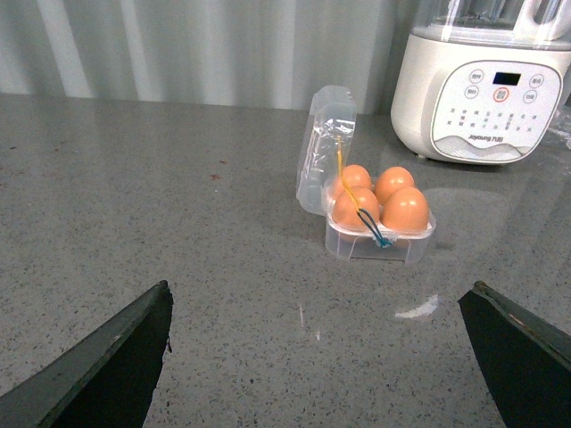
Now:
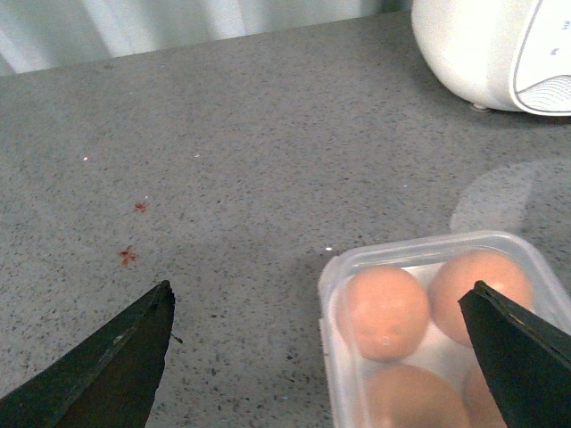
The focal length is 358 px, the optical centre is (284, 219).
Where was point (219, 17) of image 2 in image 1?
[277, 94]
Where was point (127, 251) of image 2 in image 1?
[213, 174]
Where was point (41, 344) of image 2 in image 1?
[165, 197]
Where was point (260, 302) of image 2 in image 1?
[286, 200]
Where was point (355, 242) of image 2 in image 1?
hidden
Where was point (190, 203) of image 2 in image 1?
[250, 164]
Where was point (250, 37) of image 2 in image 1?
[293, 109]
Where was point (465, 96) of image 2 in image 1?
[413, 148]
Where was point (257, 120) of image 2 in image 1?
[293, 142]
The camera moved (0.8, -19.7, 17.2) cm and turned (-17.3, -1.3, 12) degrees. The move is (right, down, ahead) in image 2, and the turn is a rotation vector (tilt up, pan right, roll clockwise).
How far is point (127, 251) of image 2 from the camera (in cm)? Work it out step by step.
Match in image 1: (213, 174)
Lens distortion: small
Corrected for the turn = (213, 174) rotated by (17.3, 1.3, -12) degrees = (196, 74)
Parallax in y = 74 − 251 = -177 px
Pixels from centre = 74 − 219 = -145 px
Depth = (focal length × move down − pixels from centre × move ahead) / parallax = (358 × (-19.7) − (-145) × 17.2) / (-177) = (-7052.6 − (-2494)) / (-177) = -4558.6 / (-177) = 25.8 cm
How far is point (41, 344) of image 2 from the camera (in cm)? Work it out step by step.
Match in image 1: (165, 197)
Lens distortion: small
Corrected for the turn = (165, 197) rotated by (17.3, 1.3, -12) degrees = (154, 111)
Parallax in y = 111 − 344 = -233 px
Pixels from centre = 111 − 219 = -108 px
Depth = (focal length × move down − pixels from centre × move ahead) / parallax = (358 × (-19.7) − (-108) × 17.2) / (-233) = (-7052.6 − (-1857.6)) / (-233) = -5195 / (-233) = 22.3 cm
